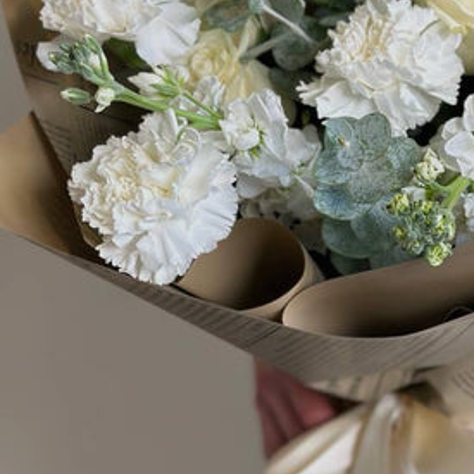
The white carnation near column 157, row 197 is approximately 0.07 m in width.
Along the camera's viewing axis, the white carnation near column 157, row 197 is 0.73 m out.
